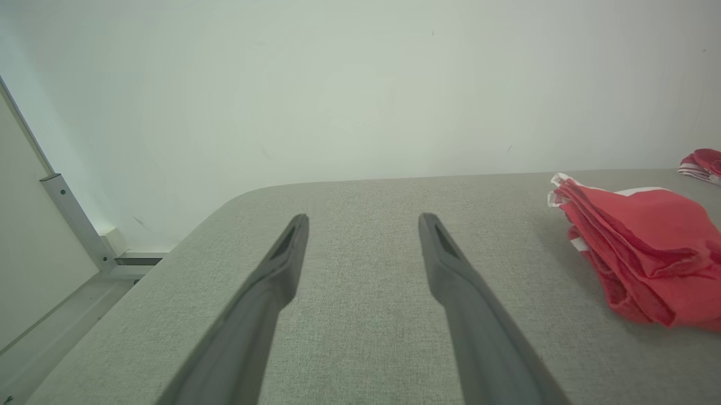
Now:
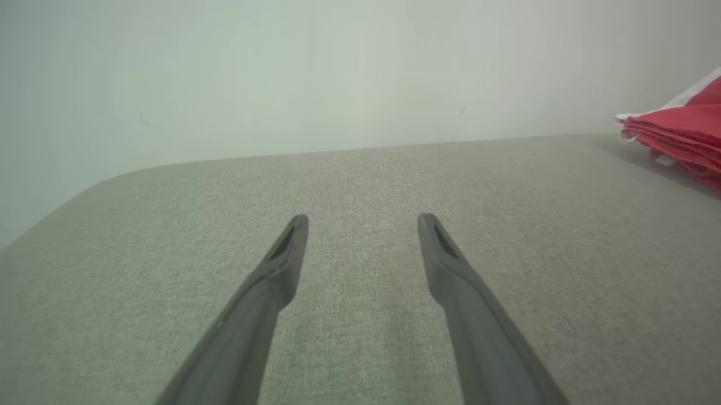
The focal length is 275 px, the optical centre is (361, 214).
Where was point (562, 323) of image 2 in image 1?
[564, 275]
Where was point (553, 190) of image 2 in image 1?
hidden
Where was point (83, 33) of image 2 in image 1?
[235, 93]
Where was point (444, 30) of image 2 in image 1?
[493, 90]
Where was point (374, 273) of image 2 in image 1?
hidden
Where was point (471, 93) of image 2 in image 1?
[516, 136]
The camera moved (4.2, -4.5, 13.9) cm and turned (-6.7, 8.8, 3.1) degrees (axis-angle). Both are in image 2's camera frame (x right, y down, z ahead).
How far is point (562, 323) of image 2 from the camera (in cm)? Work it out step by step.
In image 1: (564, 275)
Lens distortion: small
Without the rotation = (564, 275) rotated by (6.7, -8.8, -3.1) degrees = (504, 229)
Parallax in y = 229 - 323 = -94 px
Pixels from centre = 229 - 214 = 15 px
Depth = (focal length · move down - pixels from centre · move ahead) / parallax = (275 · (-4.5) - 15 · 13.9) / (-94) = (-1237.5 - 208.5) / (-94) = -1446 / (-94) = 15.4 cm
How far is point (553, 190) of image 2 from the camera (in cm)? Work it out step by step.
In image 1: hidden, so can't triangulate
Depth ≈ 25.2 cm
